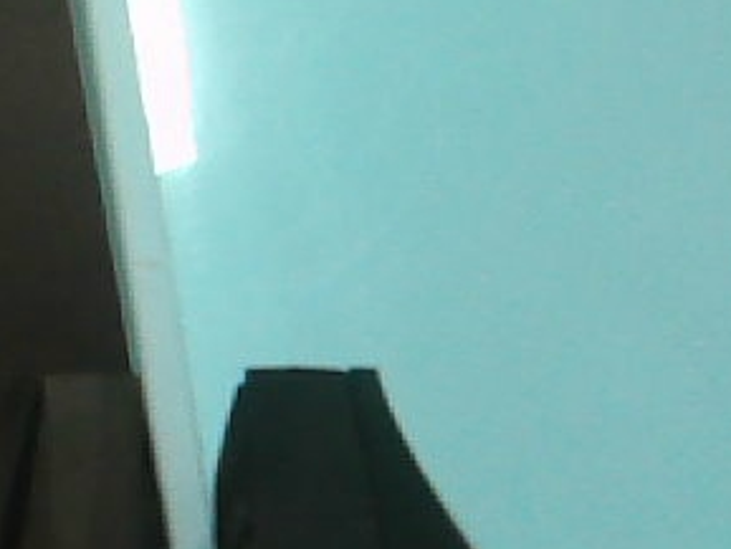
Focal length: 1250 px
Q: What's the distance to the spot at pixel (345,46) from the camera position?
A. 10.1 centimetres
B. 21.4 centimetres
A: B
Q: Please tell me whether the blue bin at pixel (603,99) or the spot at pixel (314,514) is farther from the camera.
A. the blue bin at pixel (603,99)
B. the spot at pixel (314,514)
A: A
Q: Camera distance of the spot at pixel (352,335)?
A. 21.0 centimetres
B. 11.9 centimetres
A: A
